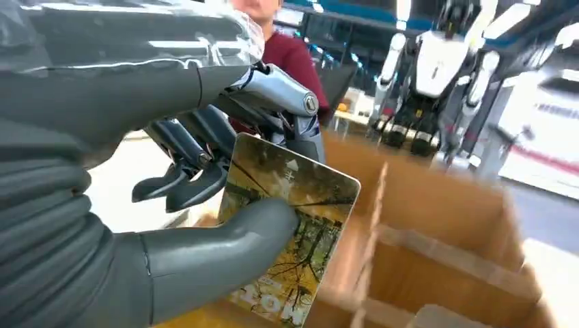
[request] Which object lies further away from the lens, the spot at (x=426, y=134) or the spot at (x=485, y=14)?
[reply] The spot at (x=426, y=134)
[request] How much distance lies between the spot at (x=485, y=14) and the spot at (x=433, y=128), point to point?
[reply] Approx. 0.66 m
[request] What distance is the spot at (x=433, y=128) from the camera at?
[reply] Approx. 1.85 m
